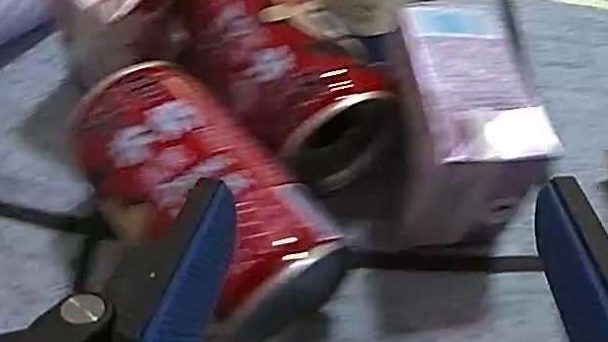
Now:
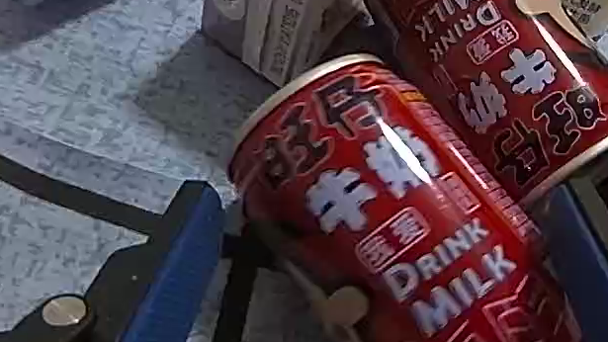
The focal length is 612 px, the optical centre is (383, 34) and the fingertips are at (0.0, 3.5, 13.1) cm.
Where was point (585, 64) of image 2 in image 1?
[326, 51]
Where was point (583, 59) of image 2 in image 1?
[324, 48]
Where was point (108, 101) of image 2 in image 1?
[3, 134]
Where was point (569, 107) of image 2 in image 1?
[303, 85]
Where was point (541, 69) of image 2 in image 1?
[283, 60]
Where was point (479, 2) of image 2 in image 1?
[237, 19]
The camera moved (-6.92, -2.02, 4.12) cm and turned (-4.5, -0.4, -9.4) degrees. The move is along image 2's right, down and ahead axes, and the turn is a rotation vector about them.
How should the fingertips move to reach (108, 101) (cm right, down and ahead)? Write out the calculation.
In image 1: (3, 134)
Lens distortion: too large to triangulate
Estimated depth ~ 15.8 cm
Right of the camera ~ -7.7 cm
Down from the camera ~ 1.9 cm
From the fingertips = (right, down, depth) - fingertips = (-7.7, 1.9, 15.8) - (0.0, 3.5, 13.1) = (-7.7, -1.6, 2.7) cm
If I closed now, would that point be between the fingertips? no
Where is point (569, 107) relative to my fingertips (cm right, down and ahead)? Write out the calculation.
In image 1: (303, 85)
Lens distortion: small
Without the rotation = (303, 85) rotated by (4.5, 0.4, 9.4) degrees = (304, 24)
Shift in x = 304 - 569 = -265 px
Pixels from centre = 304 - 383 = -79 px
Depth = (focal length * move right - pixels from centre * move ahead) / shift = (612 * (-6.92) - (-79) * 4.12) / (-265) = (-4235.04 - (-325.48)) / (-265) = -3909.56 / (-265) = 14.8 cm
Right of the camera ~ 4.7 cm
Down from the camera ~ 1.8 cm
From the fingertips = (right, down, depth) - fingertips = (4.7, 1.8, 14.8) - (0.0, 3.5, 13.1) = (4.7, -1.7, 1.7) cm
If I closed now, would that point be between the fingertips? no
